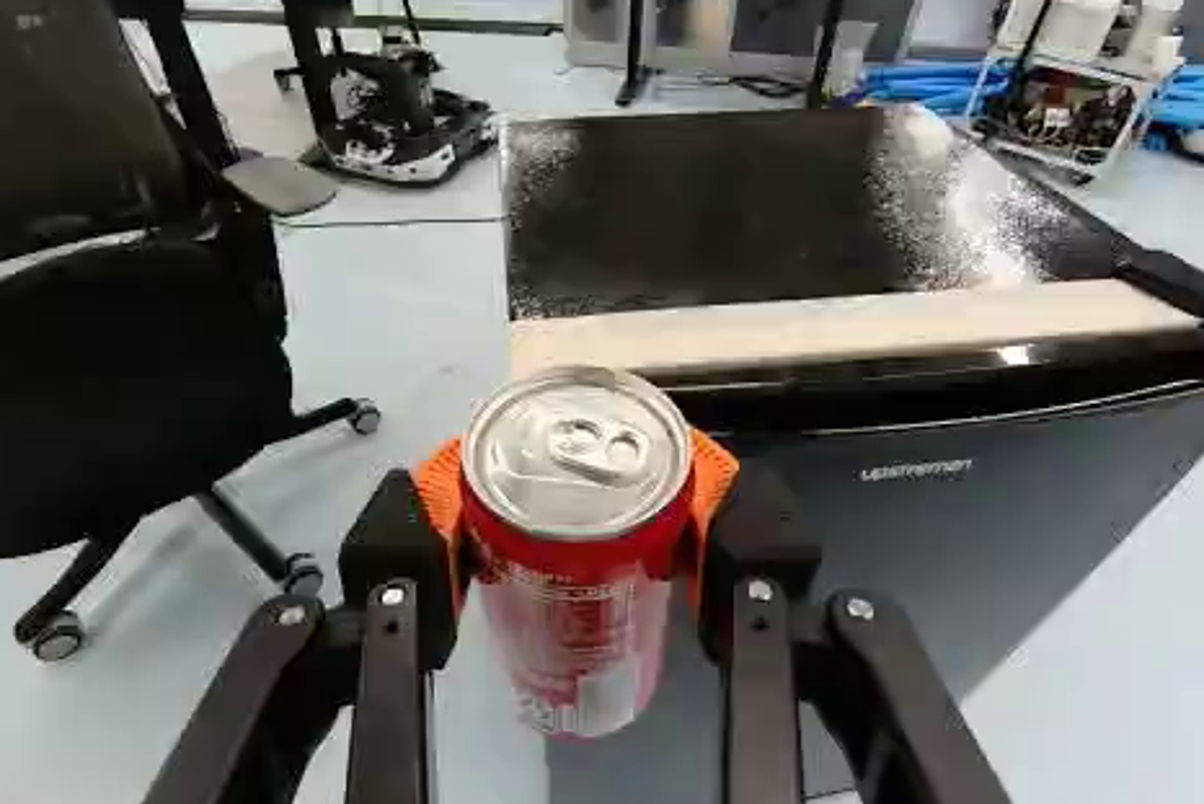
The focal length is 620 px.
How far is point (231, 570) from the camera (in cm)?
111.6
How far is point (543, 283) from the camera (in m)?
0.411
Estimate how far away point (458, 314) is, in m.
1.706
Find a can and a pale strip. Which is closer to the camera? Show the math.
Can: at (580, 451), depth ≈ 14.6 cm
Pale strip: at (882, 327), depth ≈ 37.2 cm
Comparison: 14.6 < 37.2
Closer: can
